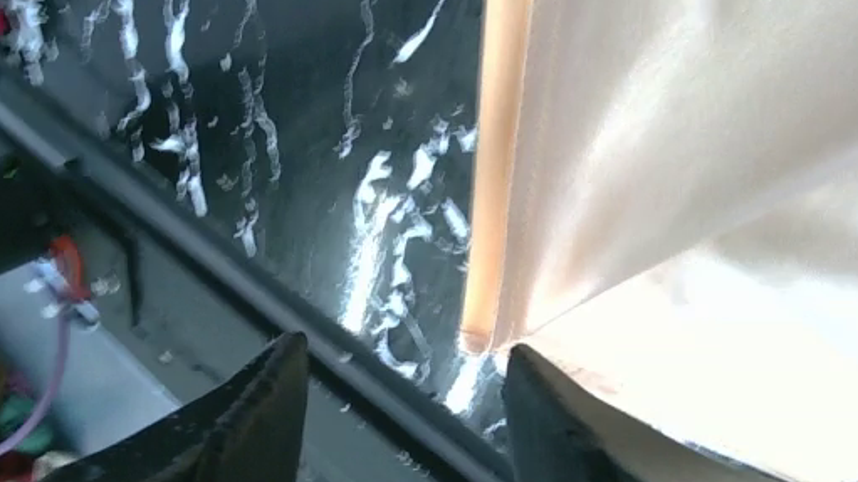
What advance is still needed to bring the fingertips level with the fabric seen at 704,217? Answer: Along where the gripper points, the separation between its tips and the fabric seen at 704,217 is 24 millimetres.
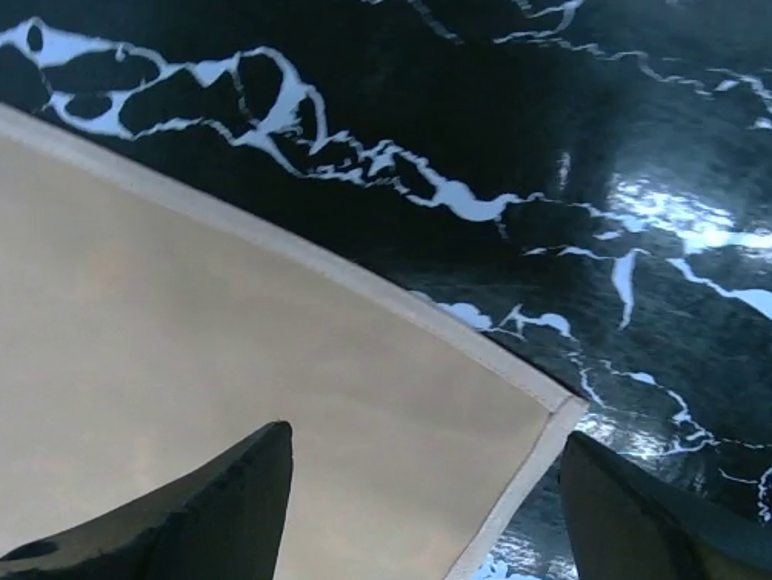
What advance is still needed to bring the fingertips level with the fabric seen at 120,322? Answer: Along where the gripper points, the separation between its tips and the fabric seen at 120,322 is 56 millimetres.
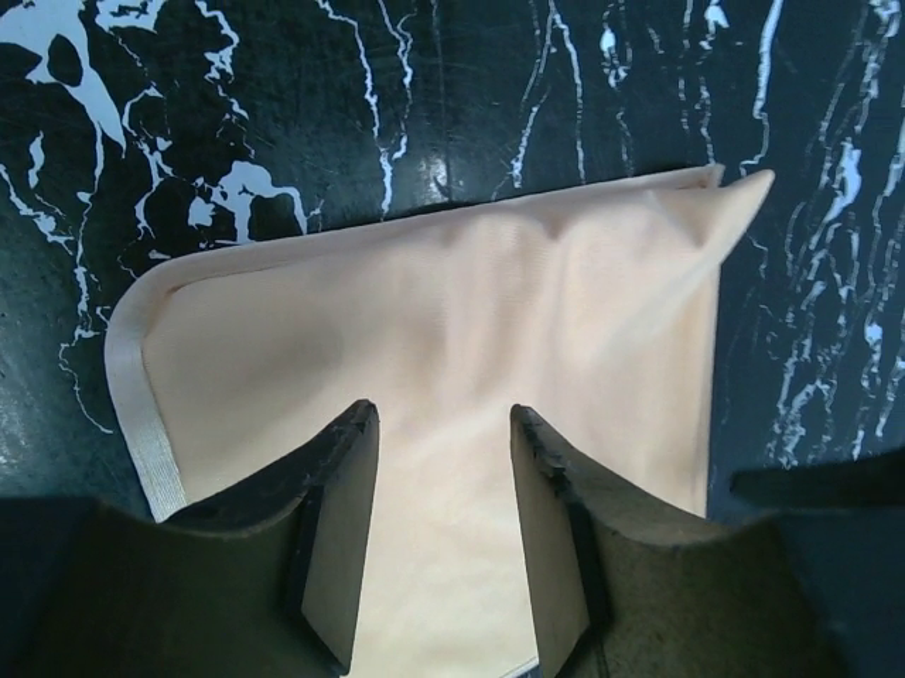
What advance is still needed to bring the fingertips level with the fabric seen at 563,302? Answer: Along where the gripper points, the separation between its tips and the fabric seen at 563,302 is 70 millimetres.
